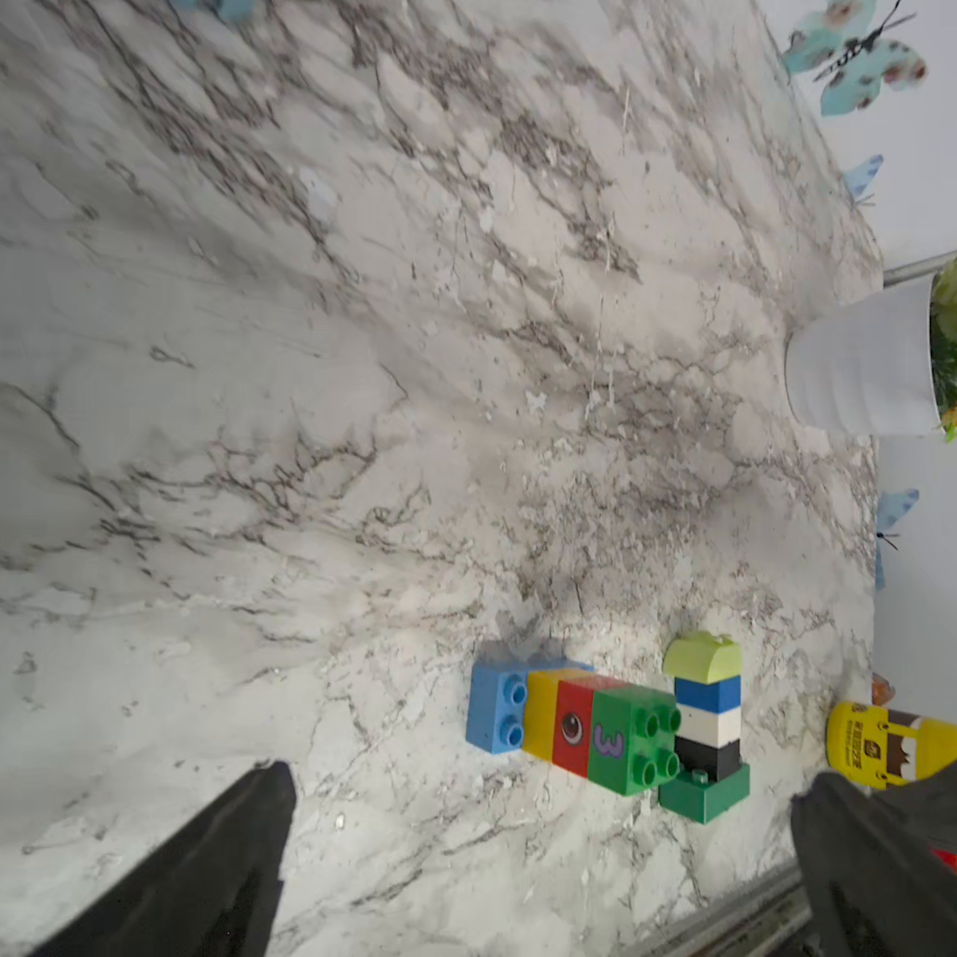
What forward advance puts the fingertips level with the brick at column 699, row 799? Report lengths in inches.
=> about 5.8 inches
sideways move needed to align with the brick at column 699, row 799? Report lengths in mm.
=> 96 millimetres to the right
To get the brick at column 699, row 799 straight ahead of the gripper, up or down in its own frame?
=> down
